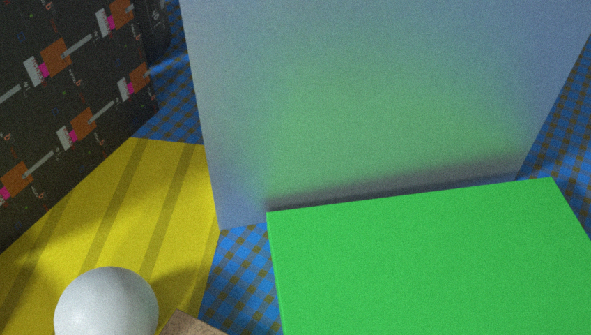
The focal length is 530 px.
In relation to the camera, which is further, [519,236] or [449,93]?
[519,236]

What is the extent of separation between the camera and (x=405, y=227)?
0.358 meters

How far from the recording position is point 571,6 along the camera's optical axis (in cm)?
29.0

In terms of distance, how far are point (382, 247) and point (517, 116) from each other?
0.124 meters

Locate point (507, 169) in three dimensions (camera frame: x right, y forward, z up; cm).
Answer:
(15.9, 39.8, -0.1)

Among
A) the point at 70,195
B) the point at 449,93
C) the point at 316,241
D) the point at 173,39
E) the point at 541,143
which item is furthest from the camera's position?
the point at 173,39

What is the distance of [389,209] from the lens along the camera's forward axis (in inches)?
14.47

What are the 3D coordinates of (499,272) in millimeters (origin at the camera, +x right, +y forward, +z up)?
(129, 337, -66)

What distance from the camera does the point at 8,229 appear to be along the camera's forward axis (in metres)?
0.361

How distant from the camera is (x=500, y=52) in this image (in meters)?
0.305

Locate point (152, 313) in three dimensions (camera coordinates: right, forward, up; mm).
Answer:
(-81, 302, -82)

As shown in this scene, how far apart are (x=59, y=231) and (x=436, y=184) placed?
0.274 meters

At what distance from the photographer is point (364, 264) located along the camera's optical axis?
1.115ft

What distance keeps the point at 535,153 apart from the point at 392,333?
8.39 inches

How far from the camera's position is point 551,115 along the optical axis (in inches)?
18.14

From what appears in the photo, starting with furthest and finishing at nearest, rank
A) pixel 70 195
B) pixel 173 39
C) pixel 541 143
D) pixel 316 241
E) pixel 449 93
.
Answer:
pixel 173 39, pixel 541 143, pixel 70 195, pixel 316 241, pixel 449 93

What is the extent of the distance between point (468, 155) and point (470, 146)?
0.035 feet

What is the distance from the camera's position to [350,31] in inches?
10.68

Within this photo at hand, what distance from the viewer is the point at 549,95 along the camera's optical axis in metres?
0.343

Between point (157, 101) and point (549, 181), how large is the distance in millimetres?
314

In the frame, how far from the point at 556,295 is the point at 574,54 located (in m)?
0.147

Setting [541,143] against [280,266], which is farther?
[541,143]
